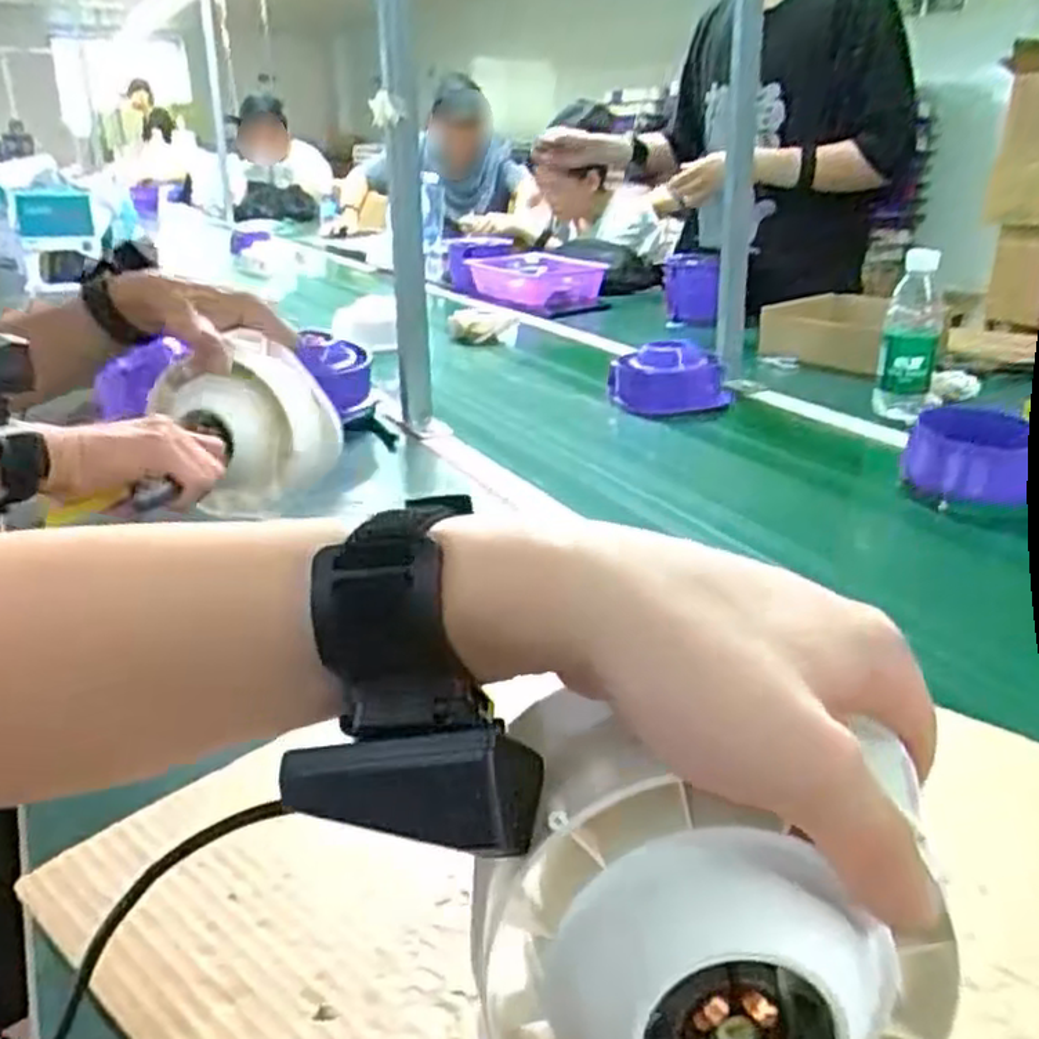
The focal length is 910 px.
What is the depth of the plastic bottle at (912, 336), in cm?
107.9
